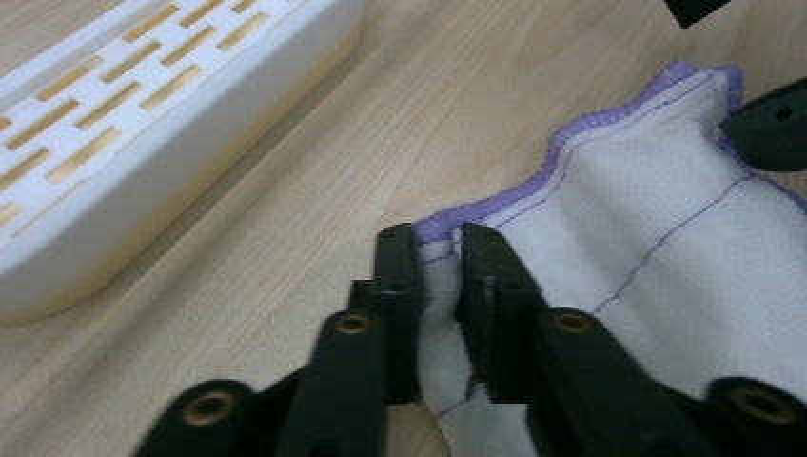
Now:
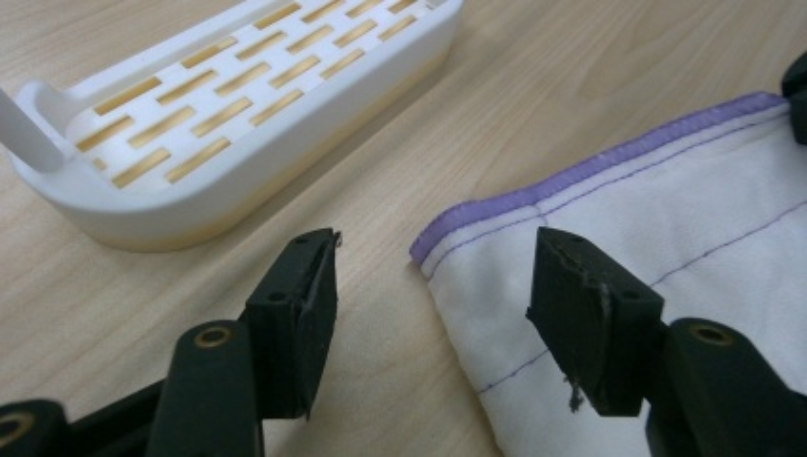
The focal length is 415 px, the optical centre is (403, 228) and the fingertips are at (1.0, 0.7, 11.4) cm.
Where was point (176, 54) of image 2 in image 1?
[26, 86]
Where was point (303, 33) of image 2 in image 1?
[181, 39]
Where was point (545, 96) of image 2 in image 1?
[477, 69]
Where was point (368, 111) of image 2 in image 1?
[263, 119]
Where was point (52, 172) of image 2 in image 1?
out of view
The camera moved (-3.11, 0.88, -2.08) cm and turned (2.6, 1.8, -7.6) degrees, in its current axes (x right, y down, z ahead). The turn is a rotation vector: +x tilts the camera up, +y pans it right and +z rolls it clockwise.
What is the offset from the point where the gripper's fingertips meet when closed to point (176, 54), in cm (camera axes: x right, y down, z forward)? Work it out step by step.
Match in image 1: (26, 86)
Lens distortion: small
With the camera's turn undone = (26, 86) rotated by (-2.6, -1.8, 7.6) degrees = (30, 53)
Shift in x = 30 − 176 = -146 px
Pixels from centre = 30 − 403 = -373 px
Depth = (focal length × move right − pixels from centre × move ahead) / shift = (415 × (-3.11) − (-373) × (-2.08)) / (-146) = (-1290.65 − 775.84) / (-146) = -2066.49 / (-146) = 14.2 cm
Right of the camera = (x − centre x) × depth / focal length = (176 − 403) × 14.2 / 415 = -7.8 cm
Down from the camera = (y − centre y) × depth / focal length = (54 − 228) × 14.2 / 415 = -6.0 cm
From the fingertips = (right, down, depth) − fingertips = (-7.8, -6.0, 14.2) − (1.0, 0.7, 11.4) = (-8.8, -6.7, 2.8) cm
Would the fingertips close on that exact spot? no
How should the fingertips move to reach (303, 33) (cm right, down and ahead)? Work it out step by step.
Match in image 1: (181, 39)
Lens distortion: small
With the camera's turn undone = (181, 39) rotated by (-2.6, -1.8, 7.6) degrees = (195, 30)
Shift in x = 195 − 303 = -108 px
Pixels from centre = 195 − 403 = -208 px
Depth = (focal length × move right − pixels from centre × move ahead) / shift = (415 × (-3.11) − (-208) × (-2.08)) / (-108) = (-1290.65 − 432.64) / (-108) = -1723.29 / (-108) = 16.0 cm
Right of the camera = (x − centre x) × depth / focal length = (303 − 403) × 16.0 / 415 = -3.9 cm
Down from the camera = (y − centre y) × depth / focal length = (33 − 228) × 16.0 / 415 = -7.5 cm
From the fingertips = (right, down, depth) − fingertips = (-3.9, -7.5, 16.0) − (1.0, 0.7, 11.4) = (-4.9, -8.2, 4.6) cm
Would the fingertips close on that exact spot? no
